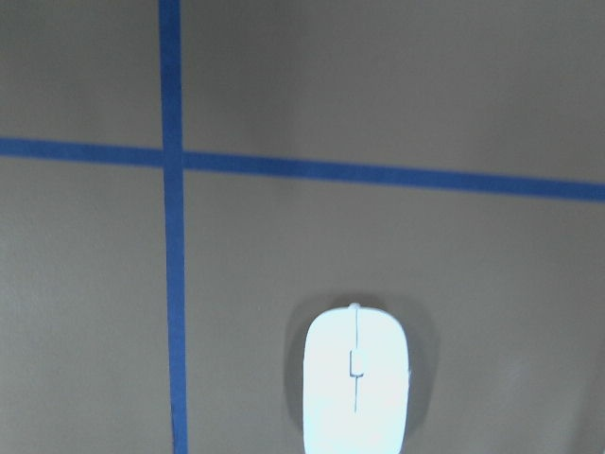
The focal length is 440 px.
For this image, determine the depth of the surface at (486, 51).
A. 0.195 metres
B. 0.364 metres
A
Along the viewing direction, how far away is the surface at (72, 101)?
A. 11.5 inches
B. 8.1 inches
B
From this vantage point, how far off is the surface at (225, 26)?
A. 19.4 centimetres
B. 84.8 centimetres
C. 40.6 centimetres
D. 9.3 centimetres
A
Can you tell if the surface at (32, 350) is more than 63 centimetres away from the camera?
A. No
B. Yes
A
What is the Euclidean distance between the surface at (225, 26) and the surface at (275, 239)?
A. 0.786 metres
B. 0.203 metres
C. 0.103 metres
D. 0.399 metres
C
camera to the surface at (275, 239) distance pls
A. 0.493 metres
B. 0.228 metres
B
